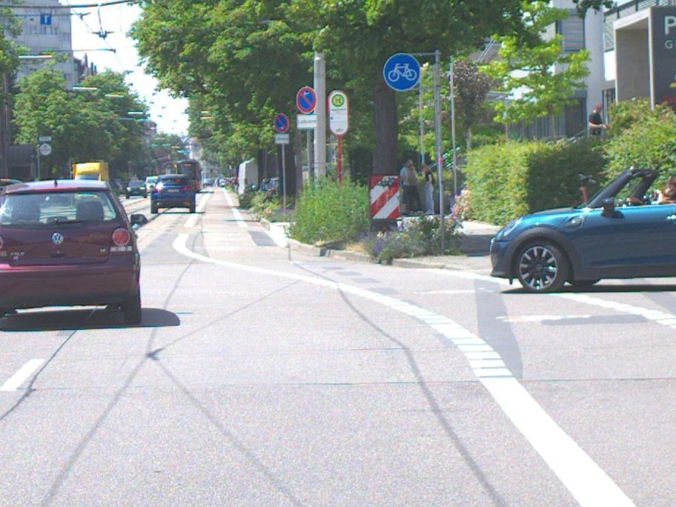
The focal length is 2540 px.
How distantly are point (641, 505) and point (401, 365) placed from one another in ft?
25.8

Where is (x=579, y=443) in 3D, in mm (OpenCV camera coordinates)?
(1397, 1098, 14878)

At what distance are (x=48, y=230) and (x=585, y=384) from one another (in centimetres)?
772

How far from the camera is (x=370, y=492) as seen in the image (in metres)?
12.6

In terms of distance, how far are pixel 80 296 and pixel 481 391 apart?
7.16m

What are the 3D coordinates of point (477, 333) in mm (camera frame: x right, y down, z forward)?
(1284, 735, 23474)

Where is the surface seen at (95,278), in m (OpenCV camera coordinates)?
(-2.31, 0.24, 24.15)

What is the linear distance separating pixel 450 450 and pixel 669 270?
565 inches

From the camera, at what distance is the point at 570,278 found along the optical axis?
29107mm

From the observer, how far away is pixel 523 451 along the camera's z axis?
14483mm

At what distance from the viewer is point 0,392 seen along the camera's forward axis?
18351 mm

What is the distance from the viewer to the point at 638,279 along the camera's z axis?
28.7 meters

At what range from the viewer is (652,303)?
2756 centimetres

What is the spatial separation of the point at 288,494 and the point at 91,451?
2.12m

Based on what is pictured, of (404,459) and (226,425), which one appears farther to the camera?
(226,425)

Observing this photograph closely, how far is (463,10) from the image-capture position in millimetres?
40186

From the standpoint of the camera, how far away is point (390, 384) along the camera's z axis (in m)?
18.7

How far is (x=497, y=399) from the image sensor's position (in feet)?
57.2

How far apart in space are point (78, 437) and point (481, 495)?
340cm
